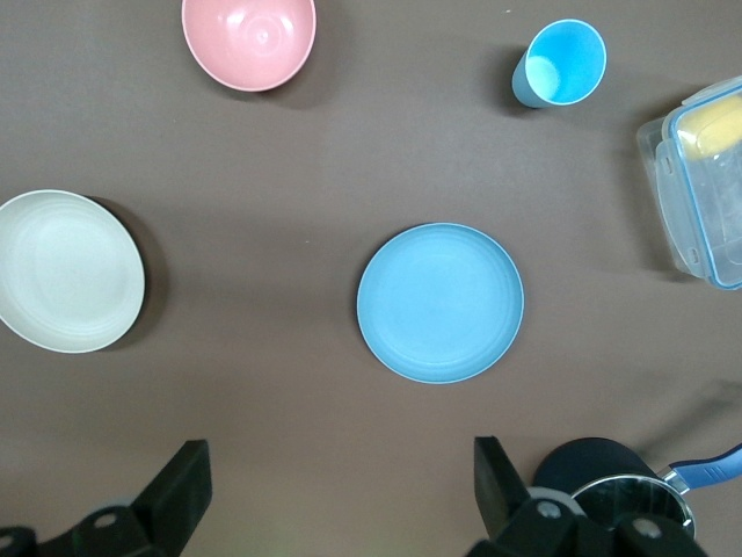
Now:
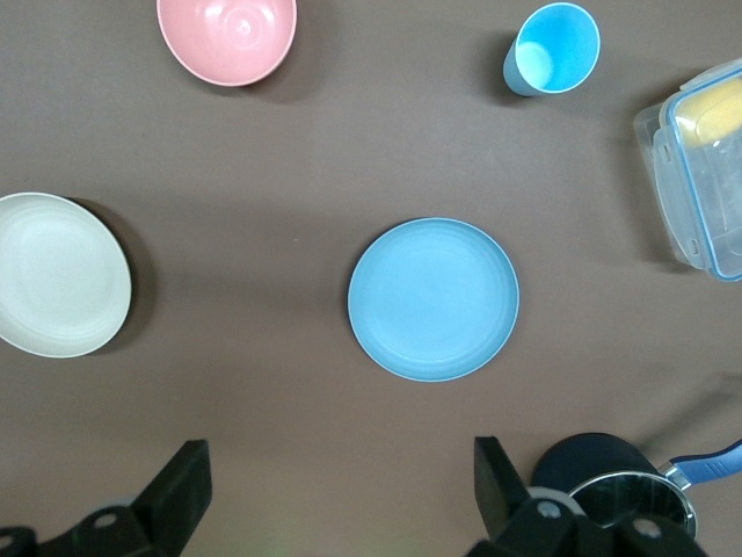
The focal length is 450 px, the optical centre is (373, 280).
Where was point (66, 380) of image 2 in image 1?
[76, 376]
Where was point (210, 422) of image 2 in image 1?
[217, 421]
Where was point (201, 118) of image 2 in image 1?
[218, 122]
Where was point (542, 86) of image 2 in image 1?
[549, 98]
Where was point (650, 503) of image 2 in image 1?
[649, 506]
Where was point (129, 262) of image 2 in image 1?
[143, 261]
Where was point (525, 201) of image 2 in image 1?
[531, 209]
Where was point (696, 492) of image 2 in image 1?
[694, 497]
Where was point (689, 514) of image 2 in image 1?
[687, 519]
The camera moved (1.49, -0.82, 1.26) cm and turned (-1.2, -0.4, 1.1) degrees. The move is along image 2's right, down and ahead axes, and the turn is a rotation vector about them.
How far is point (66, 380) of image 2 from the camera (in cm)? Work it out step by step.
Same point in image 1: (76, 376)
Lens distortion: small
Corrected for the turn = (76, 376) rotated by (1.2, 0.4, -1.1) degrees = (84, 371)
Parallax in x = 84 - 66 = 18 px
Pixels from centre = 84 - 373 = -289 px
Depth = (focal length * move right - pixels from centre * move ahead) / parallax = (450 * 1.49 - (-289) * 1.26) / 18 = (670.5 - (-364.14)) / 18 = 1034.64 / 18 = 57.5 cm
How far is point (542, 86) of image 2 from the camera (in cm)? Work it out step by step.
Same point in image 1: (549, 98)
Lens distortion: small
Corrected for the turn = (549, 98) rotated by (1.2, 0.4, -1.1) degrees = (551, 83)
Parallax in x = 551 - 542 = 9 px, too small to triangulate
Estimated depth ≈ 48.8 cm
